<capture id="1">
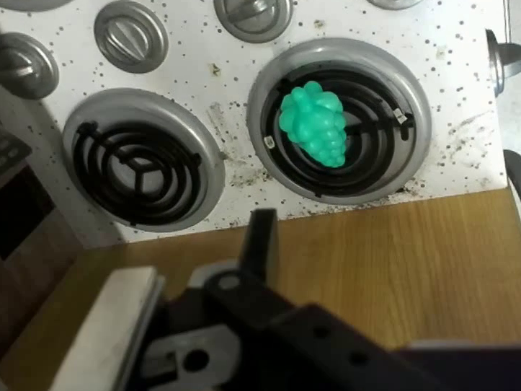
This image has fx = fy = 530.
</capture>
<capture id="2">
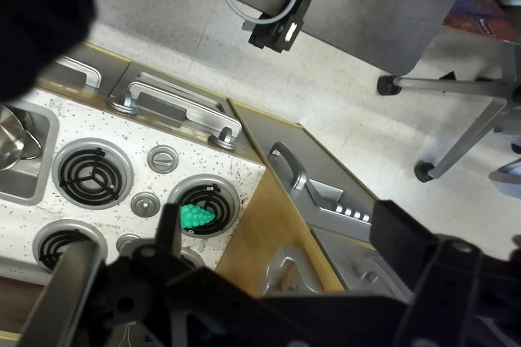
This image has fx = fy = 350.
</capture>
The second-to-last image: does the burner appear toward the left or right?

right

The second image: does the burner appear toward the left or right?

left

